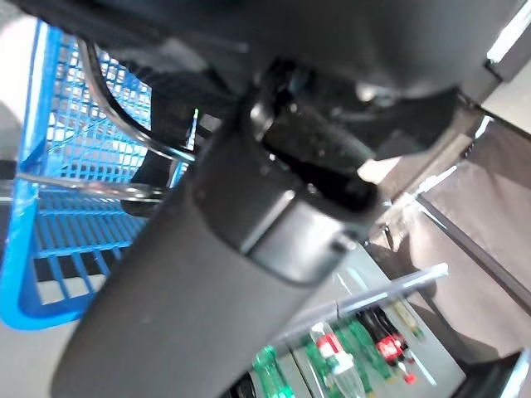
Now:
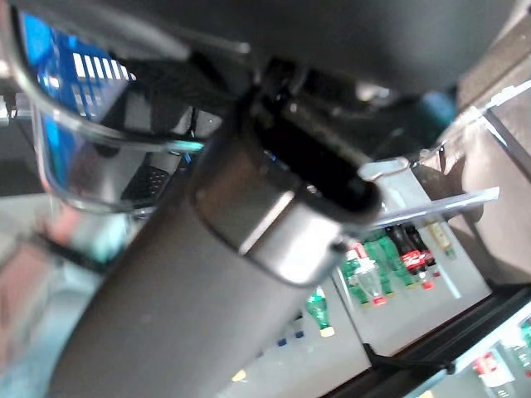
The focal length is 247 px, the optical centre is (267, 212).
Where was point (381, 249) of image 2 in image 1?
[353, 336]
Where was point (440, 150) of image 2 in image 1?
[386, 230]
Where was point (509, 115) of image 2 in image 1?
[437, 199]
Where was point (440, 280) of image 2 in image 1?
[415, 367]
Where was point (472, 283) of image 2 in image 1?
[445, 367]
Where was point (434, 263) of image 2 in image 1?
[406, 347]
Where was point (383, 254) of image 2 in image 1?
[356, 342]
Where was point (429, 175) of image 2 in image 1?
[381, 253]
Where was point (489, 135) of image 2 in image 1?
[424, 216]
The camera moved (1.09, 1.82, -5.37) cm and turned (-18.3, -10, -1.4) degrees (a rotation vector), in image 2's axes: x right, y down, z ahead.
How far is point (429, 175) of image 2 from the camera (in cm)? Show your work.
Match in image 1: (381, 253)
Lens distortion: small
Corrected for the turn = (381, 253) rotated by (18.3, 10, 1.4) degrees = (438, 177)
Disparity in x = 438 - 429 = 9 px, too small to triangulate
Estimated depth ≈ 135.2 cm
